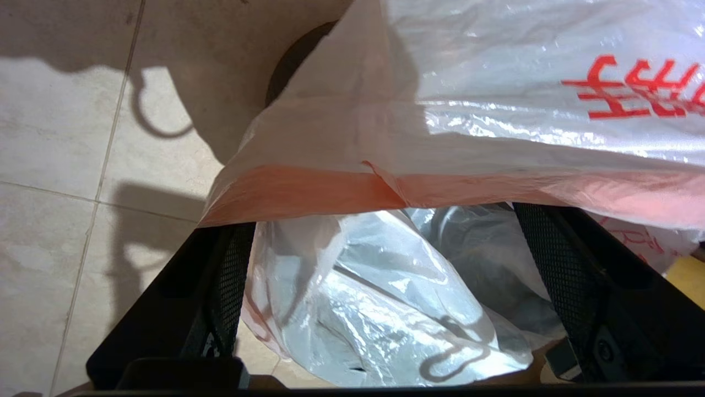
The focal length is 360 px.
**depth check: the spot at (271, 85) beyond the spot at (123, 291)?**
no

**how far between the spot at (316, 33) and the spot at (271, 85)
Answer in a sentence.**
The distance separating the spot at (316, 33) and the spot at (271, 85) is roughly 0.072 meters.

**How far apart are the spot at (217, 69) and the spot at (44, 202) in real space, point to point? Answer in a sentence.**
The spot at (44, 202) lies at a distance from the spot at (217, 69) of about 0.229 meters.

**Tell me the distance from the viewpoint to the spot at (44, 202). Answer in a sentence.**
The z-distance from the camera to the spot at (44, 202) is 0.373 meters.

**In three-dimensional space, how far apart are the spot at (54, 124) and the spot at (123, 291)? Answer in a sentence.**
The vector from the spot at (54, 124) to the spot at (123, 291) has a length of 0.218 meters.

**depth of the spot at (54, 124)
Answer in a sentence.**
The distance from the camera to the spot at (54, 124) is 0.342 meters.

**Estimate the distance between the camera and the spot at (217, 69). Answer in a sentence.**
The range from the camera to the spot at (217, 69) is 0.364 meters.

